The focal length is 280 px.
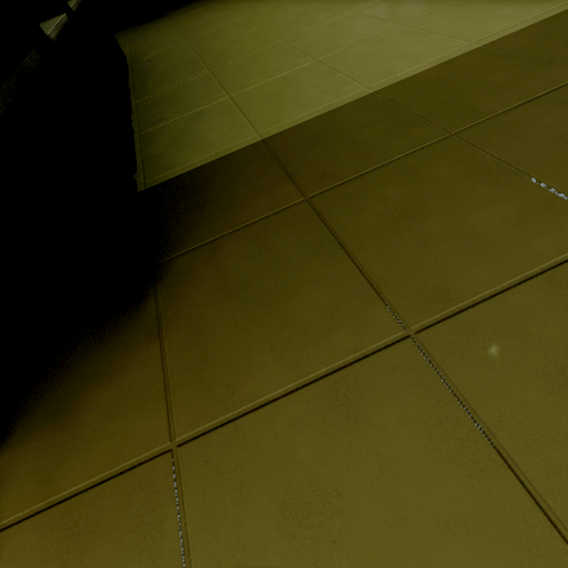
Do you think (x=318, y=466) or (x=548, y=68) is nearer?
(x=318, y=466)

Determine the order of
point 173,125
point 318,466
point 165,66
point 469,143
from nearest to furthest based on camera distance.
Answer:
point 318,466
point 469,143
point 173,125
point 165,66

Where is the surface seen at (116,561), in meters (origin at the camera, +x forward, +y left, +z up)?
(0.45, 0.27, -0.44)

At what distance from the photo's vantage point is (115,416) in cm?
59

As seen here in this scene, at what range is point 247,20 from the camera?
91.7 inches

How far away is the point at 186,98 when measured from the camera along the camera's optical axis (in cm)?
159

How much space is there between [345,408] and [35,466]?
63 cm

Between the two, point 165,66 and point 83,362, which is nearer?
point 83,362

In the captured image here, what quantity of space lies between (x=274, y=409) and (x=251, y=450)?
0.08 metres

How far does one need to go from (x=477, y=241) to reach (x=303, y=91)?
108cm

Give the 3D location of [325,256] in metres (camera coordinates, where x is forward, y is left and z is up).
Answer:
(0.72, -0.10, 0.07)

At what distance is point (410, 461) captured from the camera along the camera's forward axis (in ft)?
1.45

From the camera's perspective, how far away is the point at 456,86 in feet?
3.42

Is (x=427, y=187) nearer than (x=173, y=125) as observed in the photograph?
Yes

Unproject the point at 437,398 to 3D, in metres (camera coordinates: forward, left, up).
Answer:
(0.48, -0.26, -0.20)

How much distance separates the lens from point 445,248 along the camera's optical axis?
65 centimetres

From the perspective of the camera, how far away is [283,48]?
1724 millimetres

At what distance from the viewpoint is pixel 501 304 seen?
550 mm

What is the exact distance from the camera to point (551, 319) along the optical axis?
1.69ft

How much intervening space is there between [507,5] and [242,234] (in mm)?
1760

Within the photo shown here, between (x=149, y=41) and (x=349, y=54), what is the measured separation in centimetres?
236

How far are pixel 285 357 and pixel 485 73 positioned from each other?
4.19ft

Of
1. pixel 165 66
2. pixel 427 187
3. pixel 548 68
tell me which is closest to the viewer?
pixel 427 187
